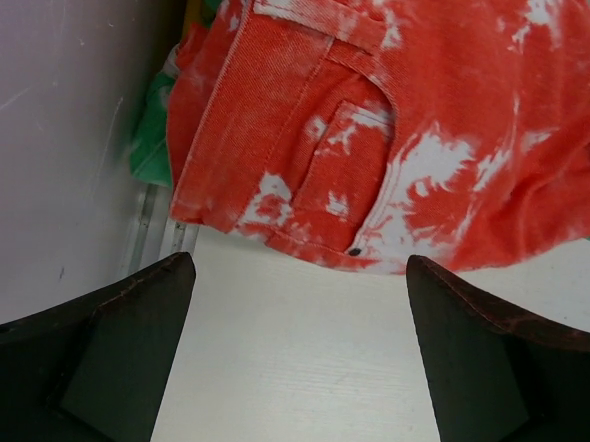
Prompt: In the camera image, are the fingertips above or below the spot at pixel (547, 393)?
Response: In the camera image, the fingertips are above the spot at pixel (547, 393).

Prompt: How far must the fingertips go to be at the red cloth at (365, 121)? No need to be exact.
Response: About 9 centimeters straight-line.

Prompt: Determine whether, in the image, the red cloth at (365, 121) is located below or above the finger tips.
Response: The red cloth at (365, 121) appears above the finger tips in the image.

